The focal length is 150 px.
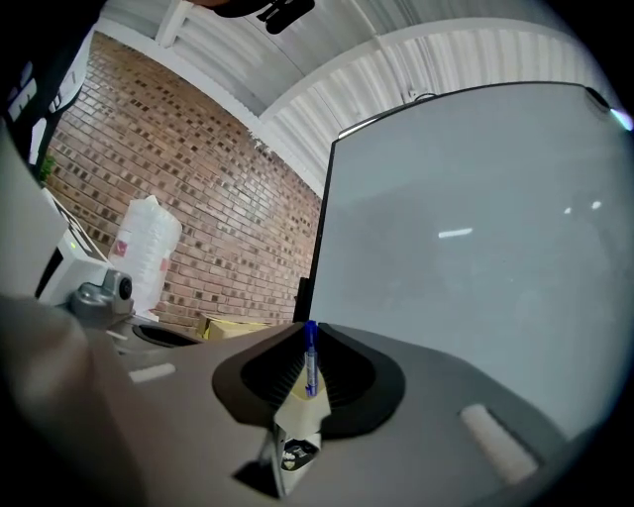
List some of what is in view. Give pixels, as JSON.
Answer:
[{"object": "blue marker", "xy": [309, 357]}]

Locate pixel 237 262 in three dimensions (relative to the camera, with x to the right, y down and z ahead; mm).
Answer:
(-576, 82, 1014)

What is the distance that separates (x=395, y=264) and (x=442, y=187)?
7.13 inches

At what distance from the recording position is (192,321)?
722mm

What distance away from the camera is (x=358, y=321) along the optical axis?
0.843 ft

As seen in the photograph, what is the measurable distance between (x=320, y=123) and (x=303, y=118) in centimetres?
19.4

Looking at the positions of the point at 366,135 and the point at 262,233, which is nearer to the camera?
the point at 366,135

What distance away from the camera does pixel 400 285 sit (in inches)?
9.14

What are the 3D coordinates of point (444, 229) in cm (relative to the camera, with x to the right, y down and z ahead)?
(21.8, -3.8, 20.9)

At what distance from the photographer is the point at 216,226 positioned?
0.91 meters

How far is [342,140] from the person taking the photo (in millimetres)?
512

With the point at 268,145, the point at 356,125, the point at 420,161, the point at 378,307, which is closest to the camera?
the point at 378,307

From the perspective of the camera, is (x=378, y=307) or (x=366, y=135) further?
(x=366, y=135)

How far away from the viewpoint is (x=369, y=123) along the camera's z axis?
438 millimetres

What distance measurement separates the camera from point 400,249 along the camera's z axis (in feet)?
0.83

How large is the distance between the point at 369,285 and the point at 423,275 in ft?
0.32

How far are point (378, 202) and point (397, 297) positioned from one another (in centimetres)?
20.7

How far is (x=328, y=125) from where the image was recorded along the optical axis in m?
1.38
